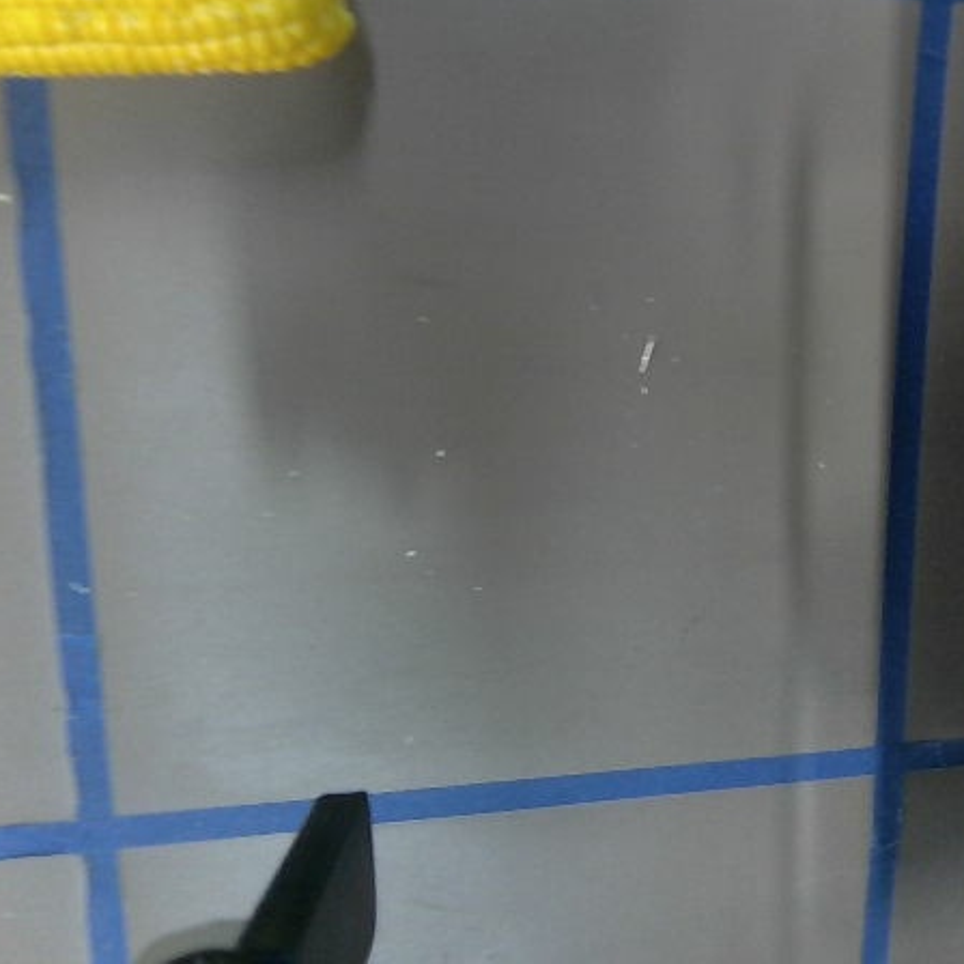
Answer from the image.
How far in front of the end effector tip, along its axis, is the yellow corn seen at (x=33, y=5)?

Roughly 8.5 cm.

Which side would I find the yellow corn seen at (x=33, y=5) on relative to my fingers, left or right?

Left.

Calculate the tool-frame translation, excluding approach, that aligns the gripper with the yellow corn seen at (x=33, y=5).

14.2 cm left and 15.2 cm up.

